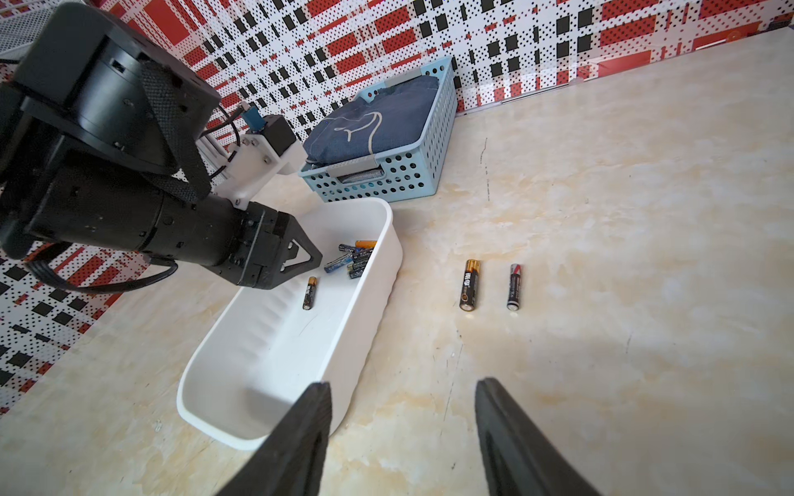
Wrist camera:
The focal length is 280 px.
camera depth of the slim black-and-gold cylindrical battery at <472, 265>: 27.9 cm
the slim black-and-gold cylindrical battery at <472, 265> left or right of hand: Right
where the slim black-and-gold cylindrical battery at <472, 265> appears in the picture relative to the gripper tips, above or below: Above
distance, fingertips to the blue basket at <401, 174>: 32.2 cm
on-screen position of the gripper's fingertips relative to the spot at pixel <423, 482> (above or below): Above
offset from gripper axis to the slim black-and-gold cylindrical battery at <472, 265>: Right: 7.1 cm and down: 5.5 cm
